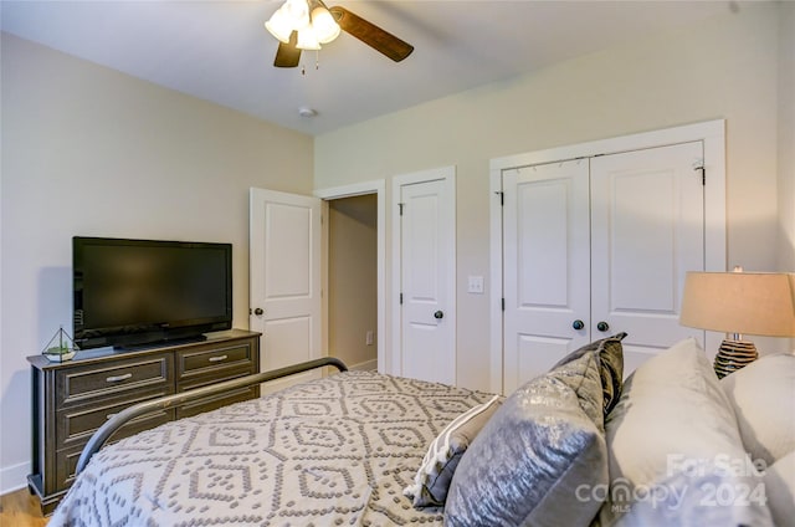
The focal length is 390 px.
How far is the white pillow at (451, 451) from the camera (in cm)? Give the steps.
Opposite edges: (495, 395), (430, 508)
Actual span ≈ 32.6 cm
Span in pixels = sqrt((495 - 430)^2 + (508 - 395)^2) = 130 px
Depth = focal length * actual span / span in pixels = 390 * 32.6 / 130 = 97.8 cm
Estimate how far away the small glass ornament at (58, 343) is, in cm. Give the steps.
Opposite edges: (71, 336), (50, 361)
Actual span ≈ 18.9 cm
Span in pixels = sqrt((71 - 50)^2 + (361 - 336)^2) = 33 px
Depth = focal length * actual span / span in pixels = 390 * 18.9 / 33 = 223.4 cm
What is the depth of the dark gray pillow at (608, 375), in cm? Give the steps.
Opposite edges: (626, 332), (604, 416)
Actual span ≈ 26.3 cm
Span in pixels = sqrt((626 - 604)^2 + (416 - 332)^2) = 87 px
Depth = focal length * actual span / span in pixels = 390 * 26.3 / 87 = 117.9 cm
